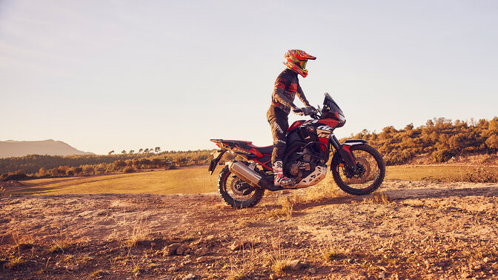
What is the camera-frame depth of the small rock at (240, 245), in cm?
377.3
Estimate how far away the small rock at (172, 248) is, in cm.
385.3
